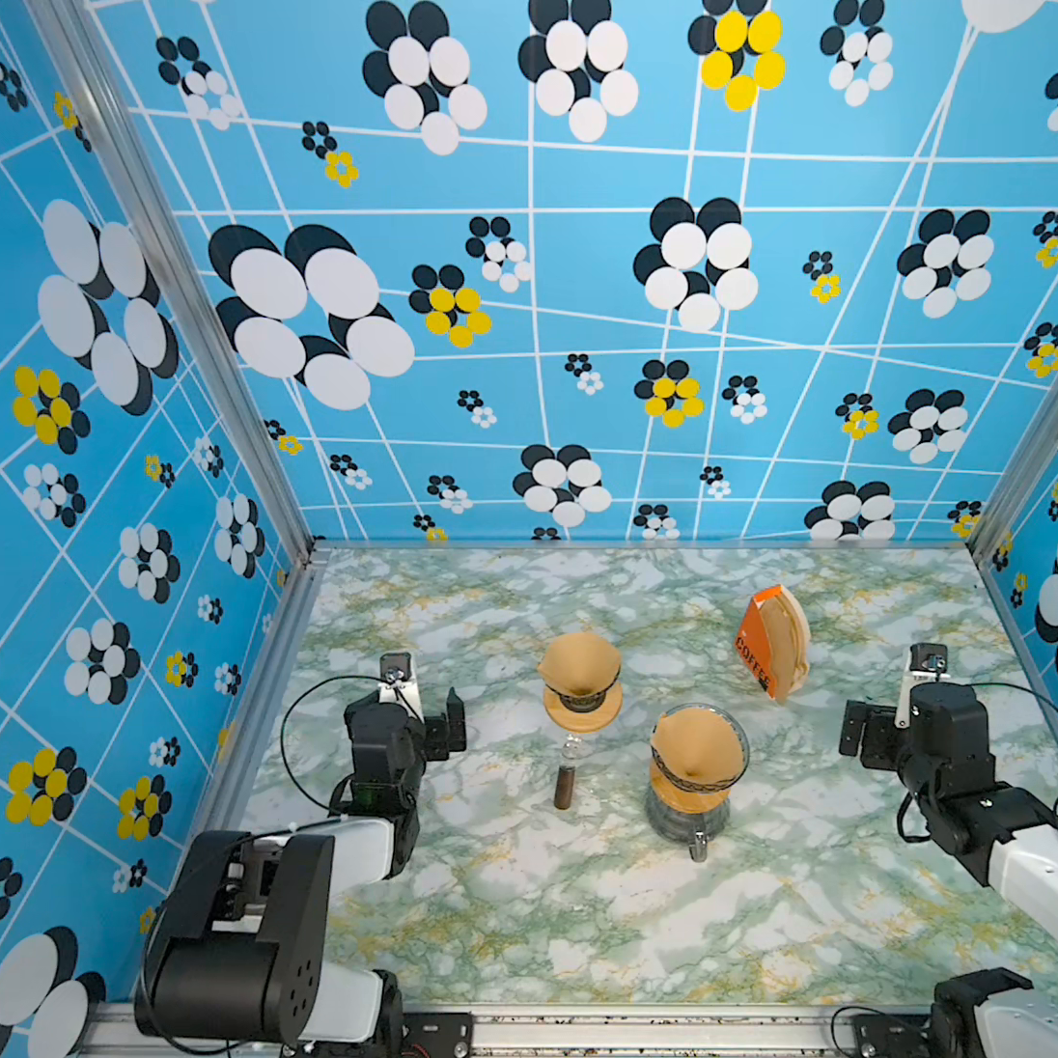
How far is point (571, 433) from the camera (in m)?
1.11
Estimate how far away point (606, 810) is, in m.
0.93
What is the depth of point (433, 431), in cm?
110.3
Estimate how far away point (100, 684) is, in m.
0.79
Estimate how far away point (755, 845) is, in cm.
89.9
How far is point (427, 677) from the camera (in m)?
1.07
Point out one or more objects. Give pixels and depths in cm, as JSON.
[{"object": "glass server with wooden handle", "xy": [565, 779], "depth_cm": 88.0}, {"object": "wooden ring dripper holder", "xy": [597, 720], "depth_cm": 88.0}, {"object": "green glass dripper", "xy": [574, 703], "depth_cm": 89.8}, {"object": "clear glass dripper", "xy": [701, 747], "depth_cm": 81.8}, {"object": "orange coffee filter pack", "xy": [772, 639], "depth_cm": 99.9}]
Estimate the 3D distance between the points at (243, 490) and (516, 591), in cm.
44.6
